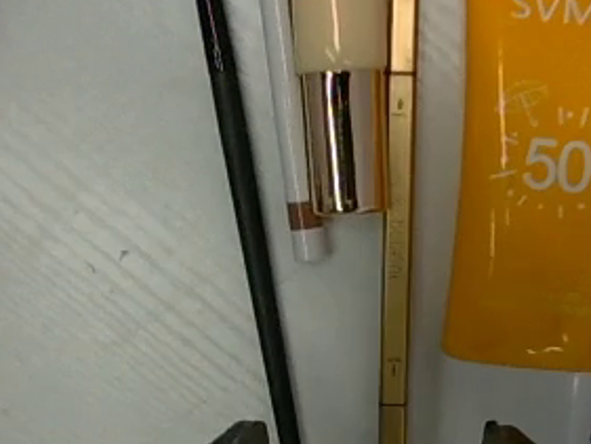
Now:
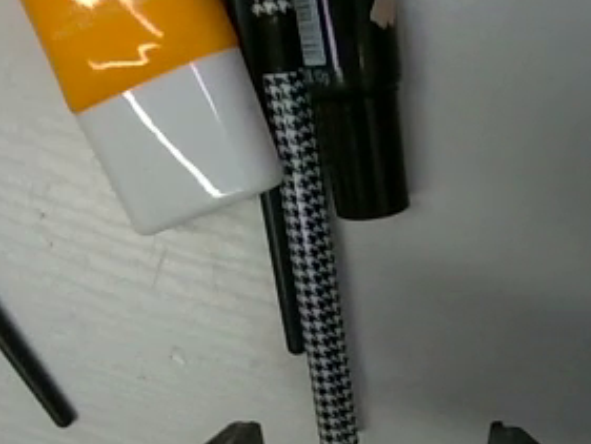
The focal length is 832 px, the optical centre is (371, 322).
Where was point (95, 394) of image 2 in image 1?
out of view
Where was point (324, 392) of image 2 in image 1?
out of view
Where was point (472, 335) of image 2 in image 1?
out of view
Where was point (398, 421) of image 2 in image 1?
out of view
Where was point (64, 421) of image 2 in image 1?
out of view
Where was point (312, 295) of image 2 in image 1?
out of view
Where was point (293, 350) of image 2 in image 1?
out of view
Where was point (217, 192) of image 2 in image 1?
out of view
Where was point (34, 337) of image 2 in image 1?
out of view
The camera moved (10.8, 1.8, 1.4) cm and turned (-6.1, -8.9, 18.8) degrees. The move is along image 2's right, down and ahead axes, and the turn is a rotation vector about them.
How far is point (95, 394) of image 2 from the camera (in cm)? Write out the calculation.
In image 1: out of view, so can't triangulate
Depth by eye ≈ 19.4 cm
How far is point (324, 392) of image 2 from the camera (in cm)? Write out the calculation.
In image 1: out of view, so can't triangulate
Depth by eye ≈ 18.0 cm
